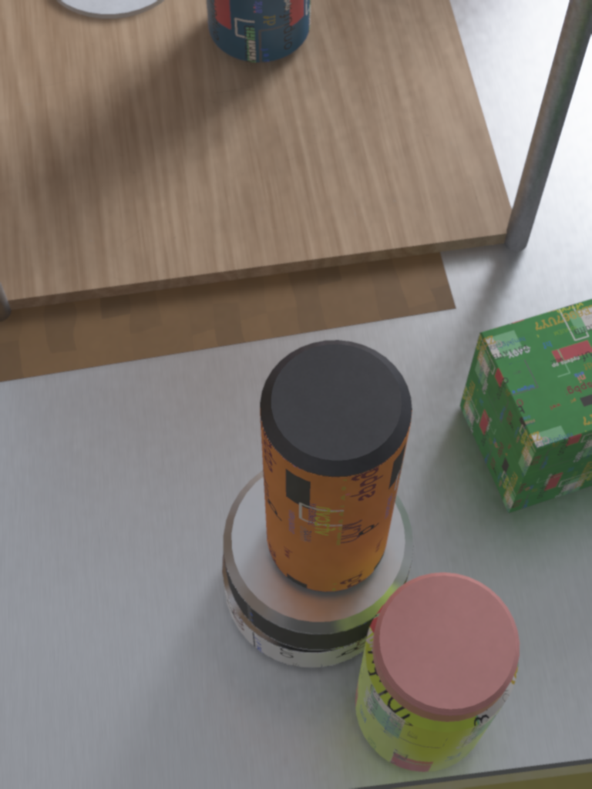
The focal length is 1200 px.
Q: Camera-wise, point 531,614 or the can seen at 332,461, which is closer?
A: The can seen at 332,461
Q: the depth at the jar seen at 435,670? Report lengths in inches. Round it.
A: Roughly 18 inches
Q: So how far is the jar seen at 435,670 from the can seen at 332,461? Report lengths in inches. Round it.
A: Roughly 4 inches
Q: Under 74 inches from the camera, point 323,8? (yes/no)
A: Yes
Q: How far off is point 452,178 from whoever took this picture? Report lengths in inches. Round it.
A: Roughly 27 inches
